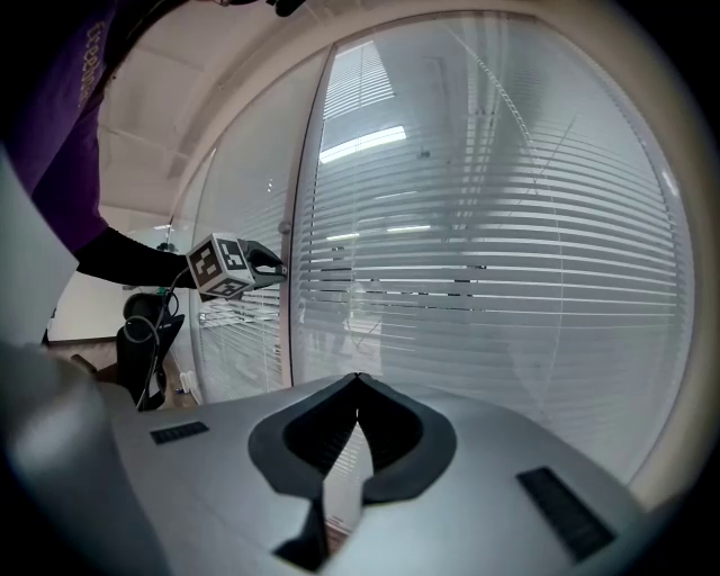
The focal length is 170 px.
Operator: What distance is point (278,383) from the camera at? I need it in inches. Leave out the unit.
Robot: 16.6
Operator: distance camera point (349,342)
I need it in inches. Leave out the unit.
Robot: 12.8
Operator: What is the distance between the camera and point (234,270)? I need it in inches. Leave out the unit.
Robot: 8.5
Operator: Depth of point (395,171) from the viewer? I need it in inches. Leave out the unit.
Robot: 11.6
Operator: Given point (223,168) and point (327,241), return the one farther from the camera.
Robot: point (223,168)
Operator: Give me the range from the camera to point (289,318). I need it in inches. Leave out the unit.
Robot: 15.1
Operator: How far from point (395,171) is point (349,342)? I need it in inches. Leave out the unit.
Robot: 13.8
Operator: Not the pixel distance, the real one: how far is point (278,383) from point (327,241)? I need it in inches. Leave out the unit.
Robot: 16.3
